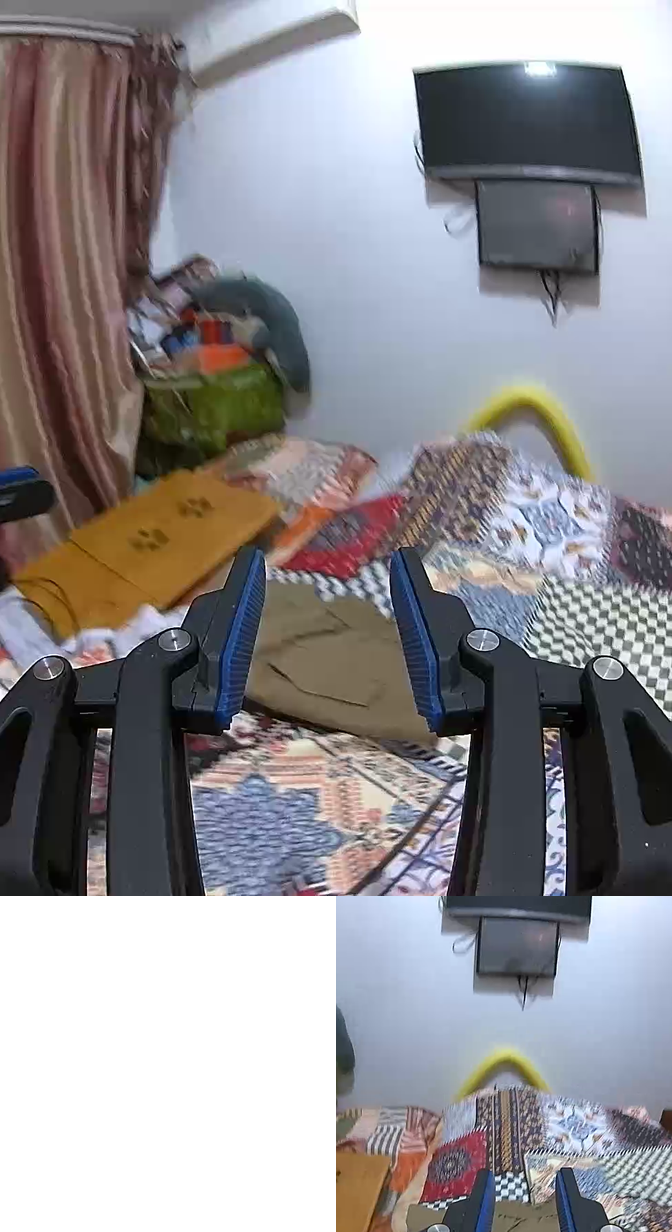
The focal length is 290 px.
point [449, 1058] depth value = 1.6 metres.
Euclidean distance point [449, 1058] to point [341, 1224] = 1.2 metres.
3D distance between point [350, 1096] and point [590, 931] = 1.7 metres.
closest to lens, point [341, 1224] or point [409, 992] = Point [341, 1224].
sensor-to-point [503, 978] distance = 1.5 metres.
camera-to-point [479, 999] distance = 1.5 metres.
